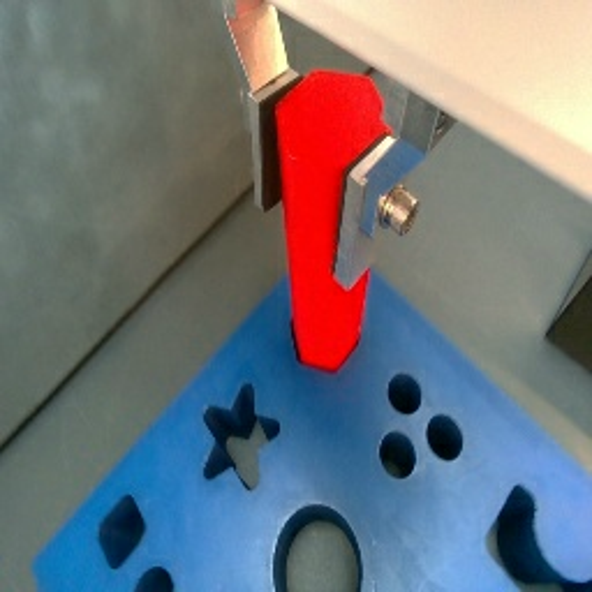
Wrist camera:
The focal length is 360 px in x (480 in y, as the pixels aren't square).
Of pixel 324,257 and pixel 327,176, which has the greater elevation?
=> pixel 327,176
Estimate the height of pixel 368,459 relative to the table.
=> 4.8 centimetres
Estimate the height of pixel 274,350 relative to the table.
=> 4.8 centimetres
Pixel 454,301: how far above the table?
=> 0.0 centimetres
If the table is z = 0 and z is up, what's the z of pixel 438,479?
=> 4.8 centimetres
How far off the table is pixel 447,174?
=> 0.0 centimetres
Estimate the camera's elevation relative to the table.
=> 24.9 centimetres
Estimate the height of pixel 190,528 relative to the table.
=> 4.9 centimetres
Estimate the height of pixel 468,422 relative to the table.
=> 4.8 centimetres
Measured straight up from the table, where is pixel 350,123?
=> 16.7 centimetres
